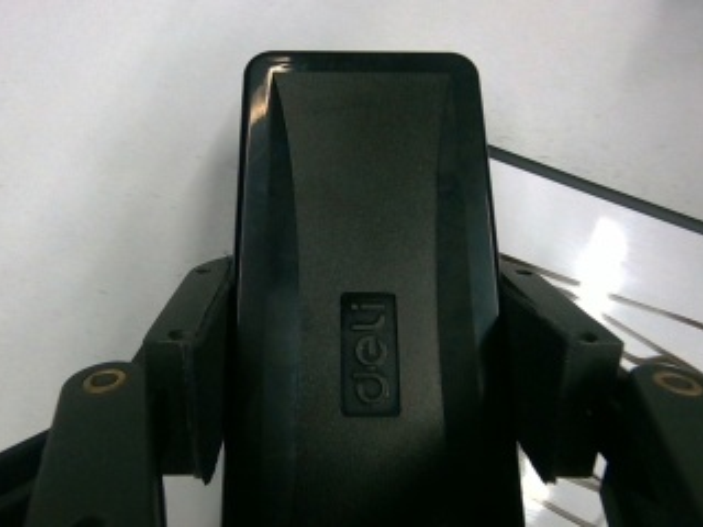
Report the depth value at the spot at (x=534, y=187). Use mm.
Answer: Approx. 128 millimetres
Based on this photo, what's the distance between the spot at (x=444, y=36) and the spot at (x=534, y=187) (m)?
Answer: Approx. 0.055 metres
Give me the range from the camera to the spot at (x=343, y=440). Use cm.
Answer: Approx. 7.4 centimetres
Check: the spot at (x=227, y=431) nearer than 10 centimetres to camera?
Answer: Yes
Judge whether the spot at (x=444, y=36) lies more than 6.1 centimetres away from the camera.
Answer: Yes
